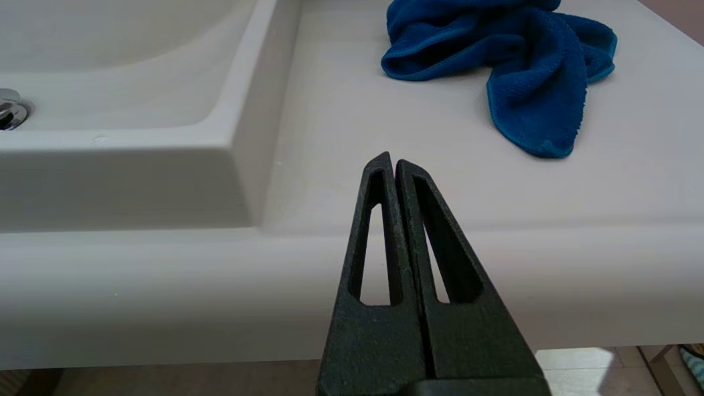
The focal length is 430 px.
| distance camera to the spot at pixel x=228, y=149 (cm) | 20 |
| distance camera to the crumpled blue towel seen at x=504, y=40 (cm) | 33 |
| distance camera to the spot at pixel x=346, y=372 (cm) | 7 |
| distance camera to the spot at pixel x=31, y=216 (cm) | 22 |
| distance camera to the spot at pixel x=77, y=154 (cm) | 20 |
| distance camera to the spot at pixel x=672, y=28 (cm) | 40 |
